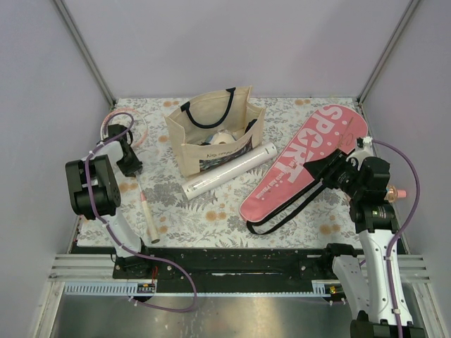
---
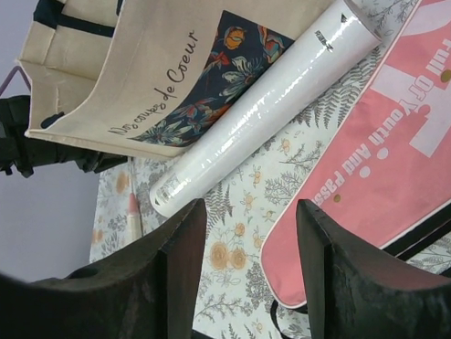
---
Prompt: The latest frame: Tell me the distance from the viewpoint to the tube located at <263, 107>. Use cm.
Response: roughly 42.1cm

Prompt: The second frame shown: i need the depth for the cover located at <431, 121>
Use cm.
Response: roughly 29.8cm

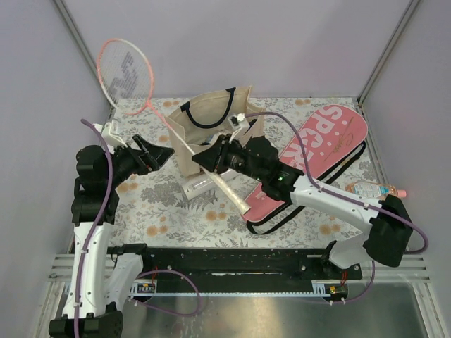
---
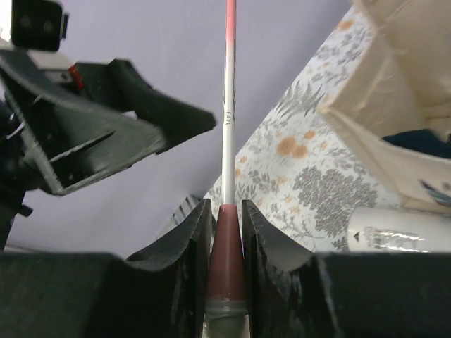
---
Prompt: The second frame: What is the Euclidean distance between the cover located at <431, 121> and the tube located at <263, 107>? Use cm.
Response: roughly 18.6cm

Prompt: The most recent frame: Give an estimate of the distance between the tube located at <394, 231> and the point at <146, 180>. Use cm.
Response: roughly 54.2cm

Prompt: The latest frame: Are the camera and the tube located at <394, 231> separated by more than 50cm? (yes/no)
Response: no

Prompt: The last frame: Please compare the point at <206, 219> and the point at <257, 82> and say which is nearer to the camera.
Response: the point at <206, 219>

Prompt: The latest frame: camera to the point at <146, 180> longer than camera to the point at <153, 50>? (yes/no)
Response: yes

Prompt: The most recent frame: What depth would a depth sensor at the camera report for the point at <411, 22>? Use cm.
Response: roughly 25.0cm

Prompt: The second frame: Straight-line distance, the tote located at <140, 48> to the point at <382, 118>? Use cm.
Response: roughly 23.8cm

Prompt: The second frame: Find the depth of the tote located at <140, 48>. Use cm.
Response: roughly 31.4cm

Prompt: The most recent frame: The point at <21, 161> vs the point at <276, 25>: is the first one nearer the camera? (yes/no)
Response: yes

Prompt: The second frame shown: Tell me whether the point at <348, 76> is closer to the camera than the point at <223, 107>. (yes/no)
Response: yes

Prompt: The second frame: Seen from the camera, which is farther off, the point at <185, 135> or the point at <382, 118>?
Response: the point at <185, 135>

